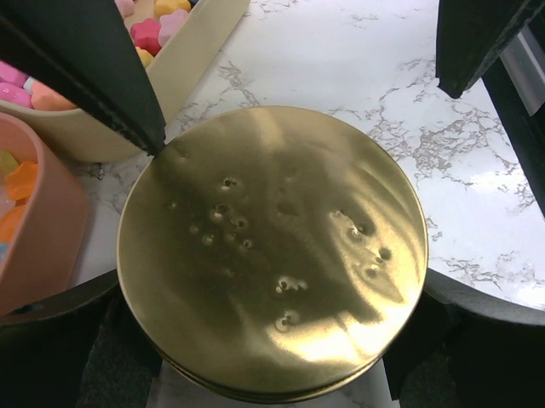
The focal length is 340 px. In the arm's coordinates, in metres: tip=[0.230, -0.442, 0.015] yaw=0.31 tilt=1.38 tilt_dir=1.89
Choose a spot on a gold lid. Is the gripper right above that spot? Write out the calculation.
Gold lid: pixel (272, 246)
Where the gripper would land: (273, 246)
Offset right in the image ≈ 0.002 m
Offset up in the image ≈ -0.024 m
Image right, in the arm's axes = (cos(yaw), sin(yaw)) = (cos(0.31), sin(0.31)) = (0.952, 0.305)
Image up, in the arm's axes = (-sin(yaw), cos(yaw)) = (-0.305, 0.952)
Move = offset right · image right + offset up · image up = 0.002 · (0.952, 0.305) + (-0.024) · (-0.305, 0.952) = (0.009, -0.022) m
Target = tip + move = (0.230, -0.442) + (0.009, -0.022) = (0.239, -0.464) m
Length of the move = √(0.009² + (-0.022)²) = 0.024 m
Lined up (within 0.02 m)? 0.024 ≥ 0.02, so no
